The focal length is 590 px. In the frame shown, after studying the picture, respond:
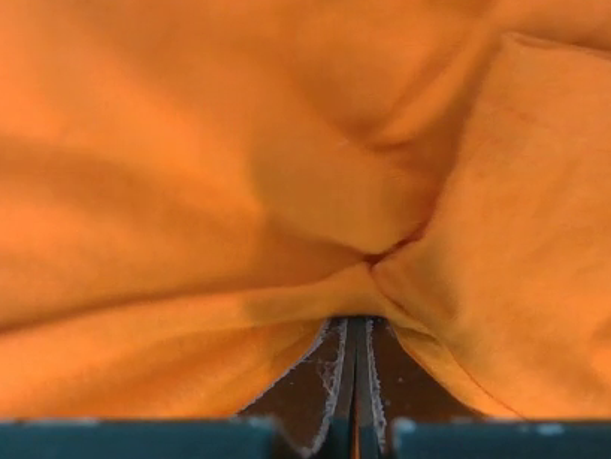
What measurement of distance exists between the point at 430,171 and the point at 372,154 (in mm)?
15

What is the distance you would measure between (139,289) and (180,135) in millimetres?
38

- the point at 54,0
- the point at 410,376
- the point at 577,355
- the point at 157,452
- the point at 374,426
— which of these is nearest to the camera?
the point at 157,452

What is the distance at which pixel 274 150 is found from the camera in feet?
0.453

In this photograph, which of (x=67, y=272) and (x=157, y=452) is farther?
(x=67, y=272)

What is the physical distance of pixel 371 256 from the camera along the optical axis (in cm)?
14.7

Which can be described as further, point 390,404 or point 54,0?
point 54,0

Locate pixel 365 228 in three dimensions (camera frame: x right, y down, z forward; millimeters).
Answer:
(15, 0, 142)

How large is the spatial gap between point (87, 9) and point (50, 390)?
0.089 metres

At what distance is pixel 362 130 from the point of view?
14.0 cm

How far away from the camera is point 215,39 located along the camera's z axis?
0.432 feet

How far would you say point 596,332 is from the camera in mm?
154

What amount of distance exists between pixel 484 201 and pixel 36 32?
0.107 m

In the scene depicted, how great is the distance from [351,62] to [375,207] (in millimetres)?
34

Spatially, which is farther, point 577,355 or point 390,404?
point 577,355

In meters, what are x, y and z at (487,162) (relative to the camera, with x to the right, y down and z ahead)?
(0.045, -0.016, 0.139)

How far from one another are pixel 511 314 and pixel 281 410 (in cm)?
8.7

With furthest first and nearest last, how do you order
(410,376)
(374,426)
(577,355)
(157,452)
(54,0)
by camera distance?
(577,355), (54,0), (410,376), (374,426), (157,452)

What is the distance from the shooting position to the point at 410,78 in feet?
0.448

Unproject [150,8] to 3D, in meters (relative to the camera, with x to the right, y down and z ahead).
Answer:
(-0.033, -0.047, 0.129)

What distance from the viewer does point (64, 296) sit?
0.142 meters

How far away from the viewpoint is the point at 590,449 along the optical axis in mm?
32

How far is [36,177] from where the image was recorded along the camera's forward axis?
135mm
